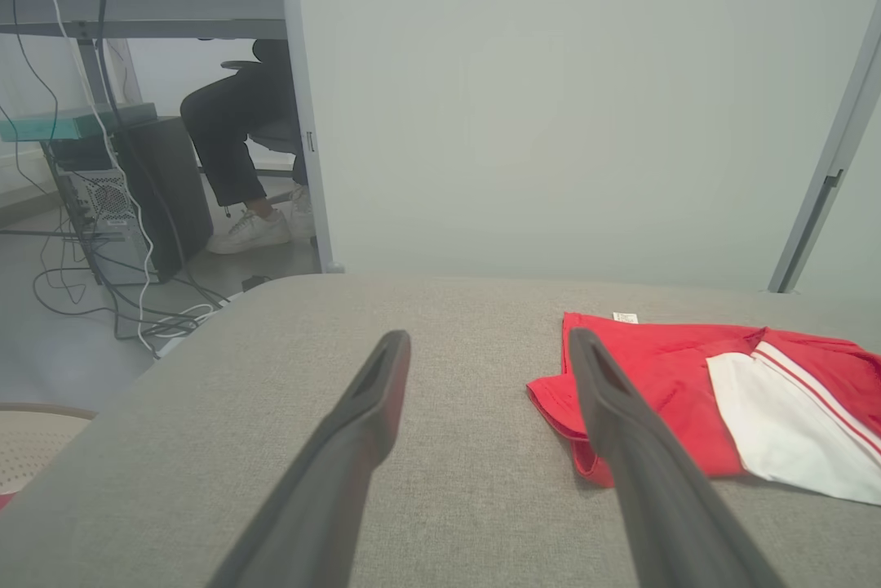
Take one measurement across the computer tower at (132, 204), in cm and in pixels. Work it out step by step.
True size ≈ 43.2 cm
Edge pixels: (73, 220), (202, 187)
Apparent size = √((202 − 73)² + (220 − 187)²) = 133 px
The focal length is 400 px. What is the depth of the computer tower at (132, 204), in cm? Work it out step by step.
Depth = focal length × true size / apparent size = 400 × 43.2 / 133 = 129.9 cm
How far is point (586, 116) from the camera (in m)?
0.734
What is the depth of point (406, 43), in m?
0.683
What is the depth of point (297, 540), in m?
0.055
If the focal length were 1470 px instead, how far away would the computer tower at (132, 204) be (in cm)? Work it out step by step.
Depth = focal length × true size / apparent size = 1470 × 43.2 / 133 = 477.5 cm
